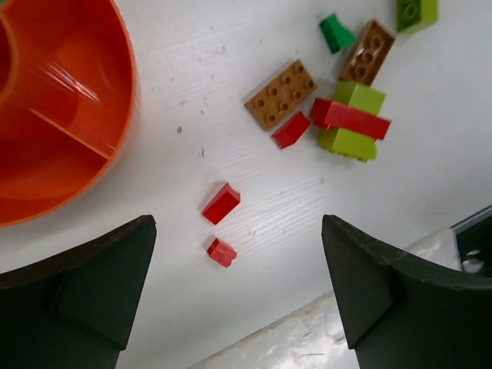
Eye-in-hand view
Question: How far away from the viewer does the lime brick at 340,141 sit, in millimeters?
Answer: 262mm

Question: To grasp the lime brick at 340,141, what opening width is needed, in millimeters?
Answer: 21mm

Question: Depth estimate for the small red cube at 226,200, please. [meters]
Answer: 0.256m

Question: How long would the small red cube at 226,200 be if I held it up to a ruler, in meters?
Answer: 0.034m

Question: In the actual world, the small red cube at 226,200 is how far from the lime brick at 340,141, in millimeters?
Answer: 112mm

